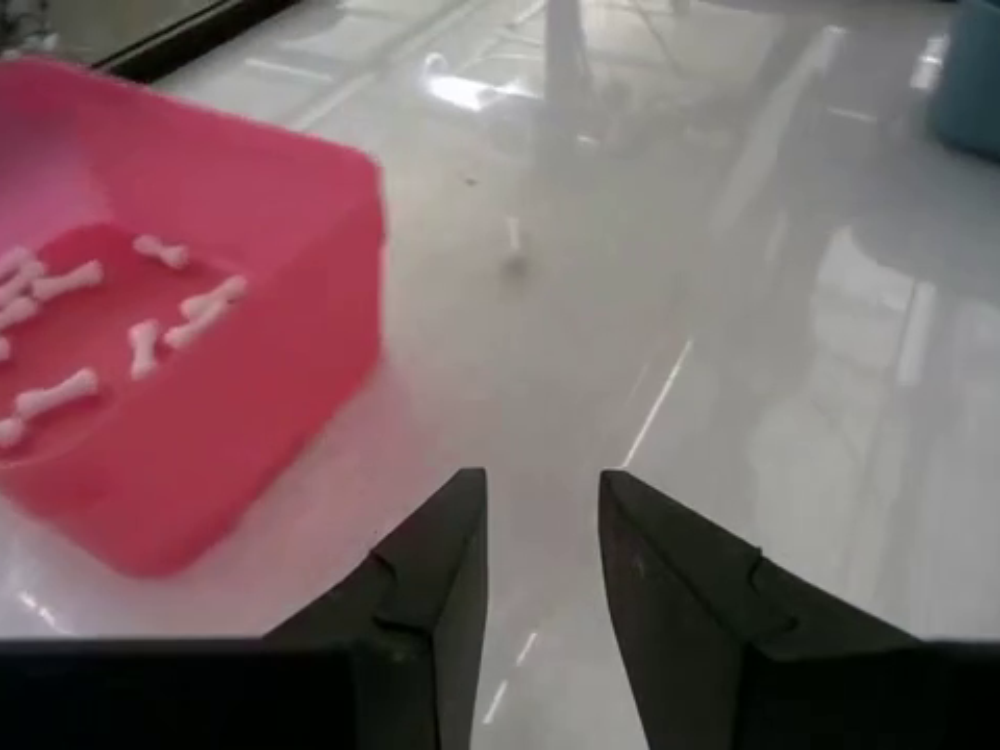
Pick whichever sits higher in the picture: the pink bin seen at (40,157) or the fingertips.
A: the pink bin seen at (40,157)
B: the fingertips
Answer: A
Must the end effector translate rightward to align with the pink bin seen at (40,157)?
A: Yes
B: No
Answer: B
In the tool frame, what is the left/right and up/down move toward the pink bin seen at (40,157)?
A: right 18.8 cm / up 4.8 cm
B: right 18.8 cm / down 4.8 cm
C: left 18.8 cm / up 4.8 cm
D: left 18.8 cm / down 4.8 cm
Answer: C
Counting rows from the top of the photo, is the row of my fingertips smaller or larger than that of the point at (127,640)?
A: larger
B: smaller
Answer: B
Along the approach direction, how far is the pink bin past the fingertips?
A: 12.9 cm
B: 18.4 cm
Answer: B
